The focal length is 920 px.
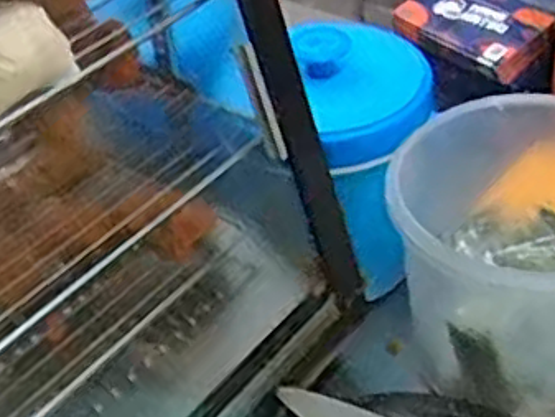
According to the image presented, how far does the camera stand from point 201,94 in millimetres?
820

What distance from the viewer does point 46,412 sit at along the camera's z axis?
76.6 cm

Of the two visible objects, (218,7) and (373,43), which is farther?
(373,43)

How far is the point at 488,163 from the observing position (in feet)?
3.178

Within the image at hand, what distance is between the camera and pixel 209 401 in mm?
812

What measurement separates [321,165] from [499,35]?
1.392ft

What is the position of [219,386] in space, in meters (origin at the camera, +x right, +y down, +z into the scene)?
(-0.051, 0.157, 0.820)

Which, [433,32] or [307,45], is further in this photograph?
[433,32]

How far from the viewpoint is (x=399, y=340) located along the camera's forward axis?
955mm

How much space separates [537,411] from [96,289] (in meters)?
0.419

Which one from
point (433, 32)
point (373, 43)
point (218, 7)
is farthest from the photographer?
point (433, 32)

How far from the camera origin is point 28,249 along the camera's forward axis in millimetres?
837

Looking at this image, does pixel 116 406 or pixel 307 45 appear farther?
pixel 307 45

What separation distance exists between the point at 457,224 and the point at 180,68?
0.326m

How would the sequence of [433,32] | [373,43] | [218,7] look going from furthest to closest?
1. [433,32]
2. [373,43]
3. [218,7]

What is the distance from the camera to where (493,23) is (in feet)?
3.712

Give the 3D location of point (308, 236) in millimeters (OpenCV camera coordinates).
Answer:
(28, 25, 832)

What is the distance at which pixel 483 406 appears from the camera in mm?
830

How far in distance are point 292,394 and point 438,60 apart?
530 mm

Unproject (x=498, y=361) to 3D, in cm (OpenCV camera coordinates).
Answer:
(19.4, 13.4, 81.9)

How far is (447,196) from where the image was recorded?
0.936m

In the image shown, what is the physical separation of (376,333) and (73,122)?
1.229 feet

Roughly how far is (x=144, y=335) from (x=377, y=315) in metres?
0.255
